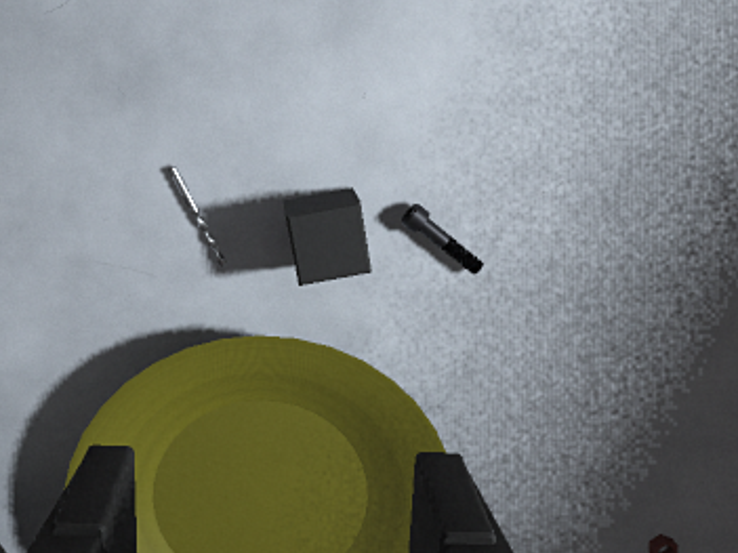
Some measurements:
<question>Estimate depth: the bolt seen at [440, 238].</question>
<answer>Maybe 0.419 m.</answer>
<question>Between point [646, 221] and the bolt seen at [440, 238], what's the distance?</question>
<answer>The distance is about 0.103 m.</answer>
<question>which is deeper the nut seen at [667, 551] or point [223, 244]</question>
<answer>The nut seen at [667, 551] is the more distant one.</answer>
